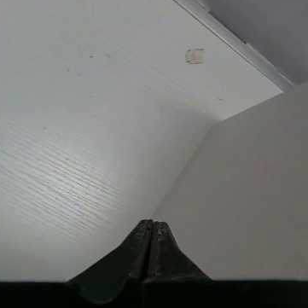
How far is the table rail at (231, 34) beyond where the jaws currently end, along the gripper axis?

about 16.3in

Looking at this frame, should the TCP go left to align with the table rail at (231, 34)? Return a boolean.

false

